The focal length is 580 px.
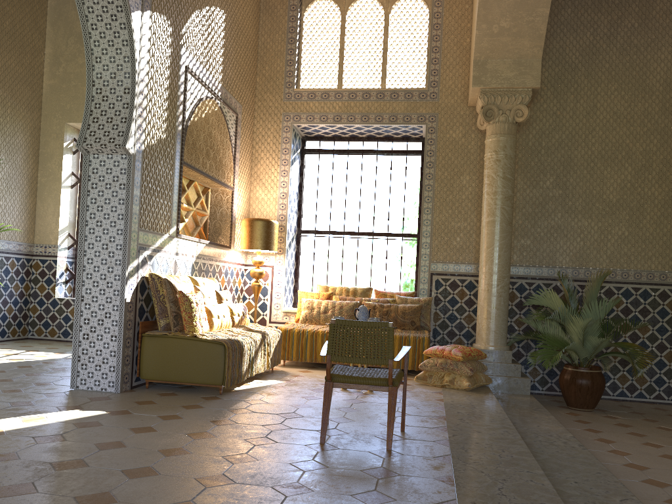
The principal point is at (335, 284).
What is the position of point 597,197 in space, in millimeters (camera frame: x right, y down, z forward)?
(5118, -1695, 11373)

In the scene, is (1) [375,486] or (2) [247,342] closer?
(1) [375,486]

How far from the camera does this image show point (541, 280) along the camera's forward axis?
37.8 ft

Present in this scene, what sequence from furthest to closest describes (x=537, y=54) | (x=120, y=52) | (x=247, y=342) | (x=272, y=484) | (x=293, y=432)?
(x=537, y=54), (x=247, y=342), (x=120, y=52), (x=293, y=432), (x=272, y=484)

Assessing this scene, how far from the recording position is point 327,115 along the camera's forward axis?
1226 cm

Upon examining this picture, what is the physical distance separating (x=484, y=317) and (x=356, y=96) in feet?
17.4

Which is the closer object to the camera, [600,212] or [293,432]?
[293,432]

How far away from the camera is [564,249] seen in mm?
11446

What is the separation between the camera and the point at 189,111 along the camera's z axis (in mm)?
9260

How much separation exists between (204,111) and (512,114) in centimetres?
558

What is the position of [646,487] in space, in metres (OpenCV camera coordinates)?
(3.18, 2.08, 5.94)

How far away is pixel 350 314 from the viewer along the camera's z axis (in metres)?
11.3

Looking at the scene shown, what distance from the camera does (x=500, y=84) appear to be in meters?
10.6

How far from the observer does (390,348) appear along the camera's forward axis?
18.2 ft

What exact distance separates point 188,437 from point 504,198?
297 inches

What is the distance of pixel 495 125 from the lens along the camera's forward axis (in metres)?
10.8

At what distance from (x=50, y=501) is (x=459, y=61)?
10.9 meters

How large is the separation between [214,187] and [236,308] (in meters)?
2.63

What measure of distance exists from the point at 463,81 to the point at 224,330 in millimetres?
7119

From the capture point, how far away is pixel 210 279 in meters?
10.1

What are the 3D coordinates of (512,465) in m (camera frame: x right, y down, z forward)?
(1.58, 1.62, 5.21)

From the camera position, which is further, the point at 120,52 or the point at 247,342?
the point at 247,342

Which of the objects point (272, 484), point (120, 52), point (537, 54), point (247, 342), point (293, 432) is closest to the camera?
point (272, 484)
